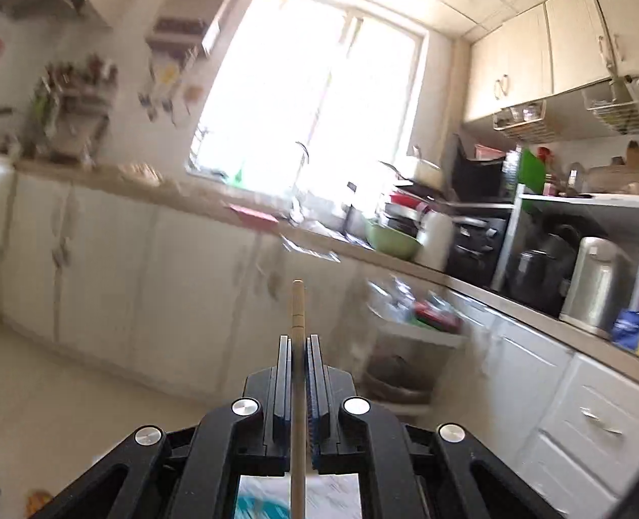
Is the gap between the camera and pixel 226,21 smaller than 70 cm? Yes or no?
No.
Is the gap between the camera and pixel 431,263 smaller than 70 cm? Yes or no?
No.
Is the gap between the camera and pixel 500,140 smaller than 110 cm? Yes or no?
No.
